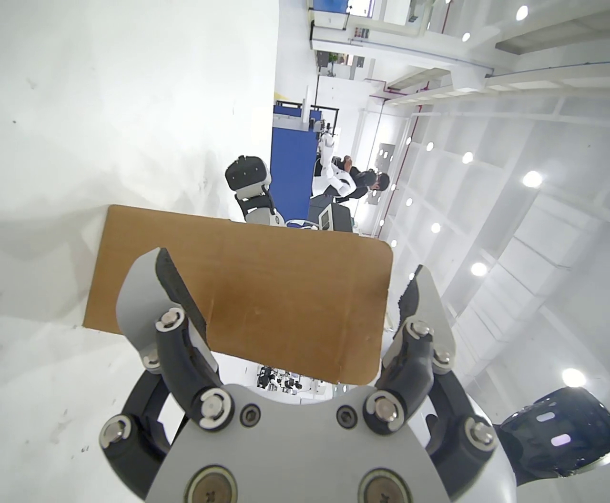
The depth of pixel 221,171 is 32 cm.
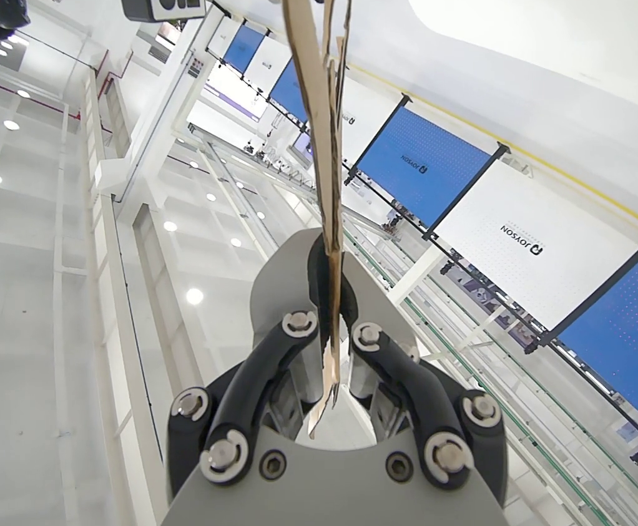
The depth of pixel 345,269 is 12 cm.
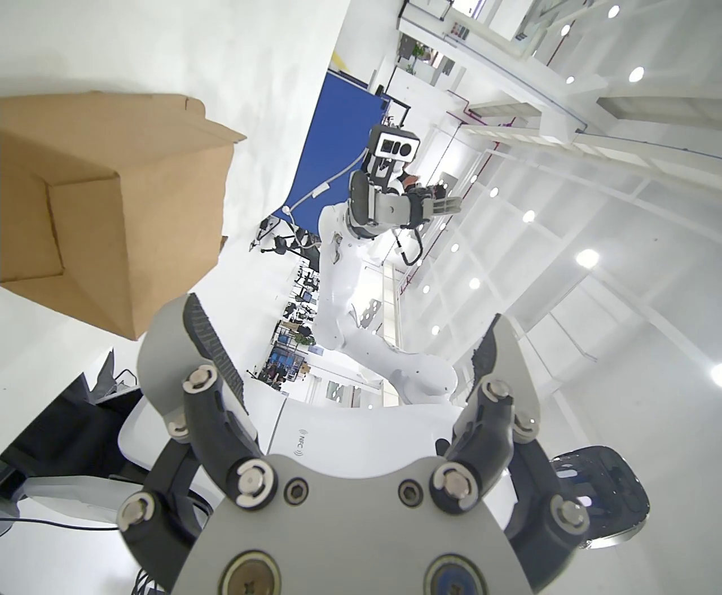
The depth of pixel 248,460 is 7 cm.
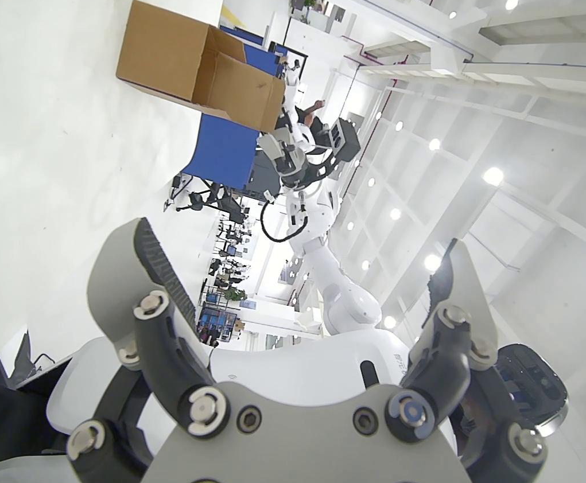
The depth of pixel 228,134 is 120 cm.
